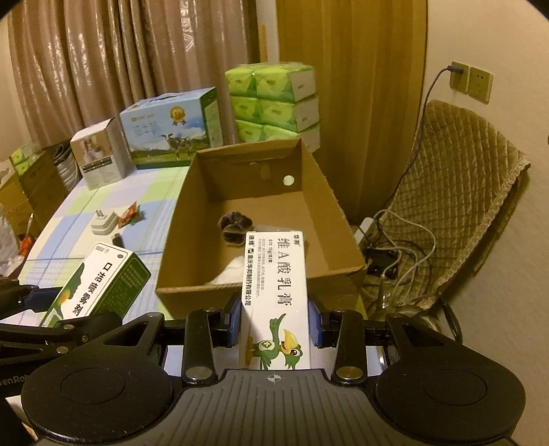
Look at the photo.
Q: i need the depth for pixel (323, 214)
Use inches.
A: The distance between the lens and pixel (323, 214) is 15.4 inches.
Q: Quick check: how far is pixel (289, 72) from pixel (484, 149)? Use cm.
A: A string stretched from pixel (289, 72) to pixel (484, 149) would measure 50.5 centimetres.
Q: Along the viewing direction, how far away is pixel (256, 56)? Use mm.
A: The estimated depth of pixel (256, 56) from the camera is 1228 millimetres.
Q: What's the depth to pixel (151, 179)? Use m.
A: The distance between the lens and pixel (151, 179) is 0.670 metres.
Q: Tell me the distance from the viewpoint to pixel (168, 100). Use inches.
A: The range from the camera to pixel (168, 100) is 22.9 inches.
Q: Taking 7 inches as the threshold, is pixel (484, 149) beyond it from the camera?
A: yes
